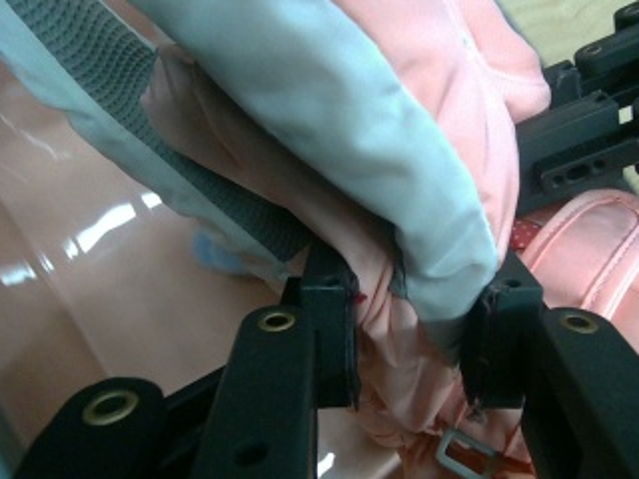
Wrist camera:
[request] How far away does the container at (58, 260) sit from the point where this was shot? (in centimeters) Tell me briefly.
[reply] That's 18.0 centimetres.
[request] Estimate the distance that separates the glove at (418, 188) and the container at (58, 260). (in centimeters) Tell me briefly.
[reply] 16.4 centimetres or so.
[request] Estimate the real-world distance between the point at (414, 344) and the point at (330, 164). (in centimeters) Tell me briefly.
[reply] Roughly 4.2 centimetres.
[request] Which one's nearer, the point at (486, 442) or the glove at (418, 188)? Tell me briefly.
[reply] The nearer one is the glove at (418, 188).
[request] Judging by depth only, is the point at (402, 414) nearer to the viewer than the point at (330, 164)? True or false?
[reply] False.
